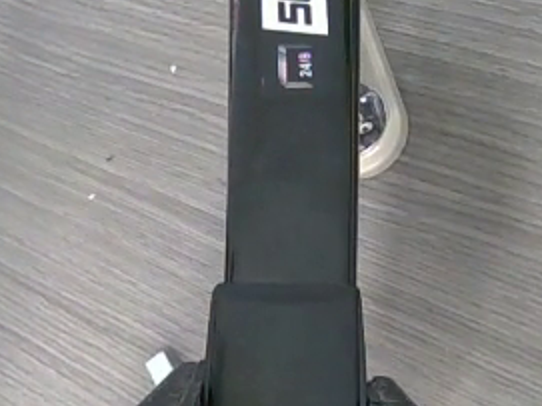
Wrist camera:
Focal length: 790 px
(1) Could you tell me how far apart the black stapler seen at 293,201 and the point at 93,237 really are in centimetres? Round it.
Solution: 26
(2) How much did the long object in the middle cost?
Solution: Can't tell from the photo.
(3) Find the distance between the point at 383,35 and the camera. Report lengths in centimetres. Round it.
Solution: 32
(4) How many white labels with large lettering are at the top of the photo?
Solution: One
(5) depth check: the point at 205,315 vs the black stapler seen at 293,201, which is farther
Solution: point at 205,315
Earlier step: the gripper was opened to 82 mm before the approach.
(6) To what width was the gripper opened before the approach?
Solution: 82 mm
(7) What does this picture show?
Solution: A close-up from above of a black stapler marked 24/6, over a grey wood-grain surface with a pale rounded item partly hidden behind it.
